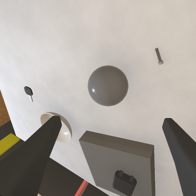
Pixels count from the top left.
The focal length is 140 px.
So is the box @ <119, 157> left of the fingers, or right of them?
Right for the box @ <119, 157>.
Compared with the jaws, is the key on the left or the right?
Going by the photo, left.
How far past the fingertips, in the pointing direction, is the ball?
0.063 m along the approach axis.
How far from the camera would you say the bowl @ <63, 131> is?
Around 0.361 m.
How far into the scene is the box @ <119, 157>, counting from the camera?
Around 0.269 m.
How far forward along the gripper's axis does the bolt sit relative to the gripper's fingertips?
Still 0.086 m.
